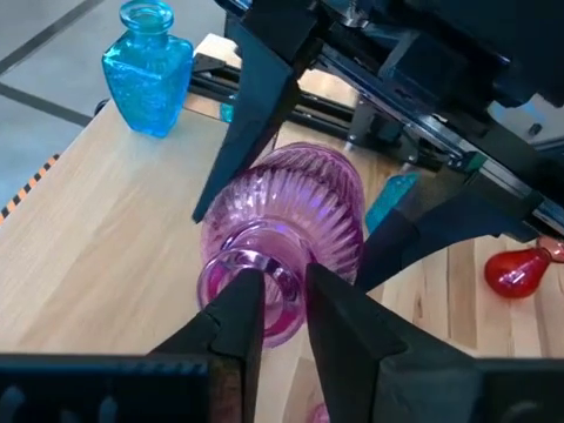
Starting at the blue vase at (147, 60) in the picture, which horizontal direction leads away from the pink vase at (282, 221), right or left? Left
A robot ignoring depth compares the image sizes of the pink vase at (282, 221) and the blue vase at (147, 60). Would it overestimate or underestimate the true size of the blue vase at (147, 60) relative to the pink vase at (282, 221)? Underestimate
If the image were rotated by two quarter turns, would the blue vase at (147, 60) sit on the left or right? Right
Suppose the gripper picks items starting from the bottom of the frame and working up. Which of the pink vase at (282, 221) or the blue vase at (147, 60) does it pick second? The blue vase
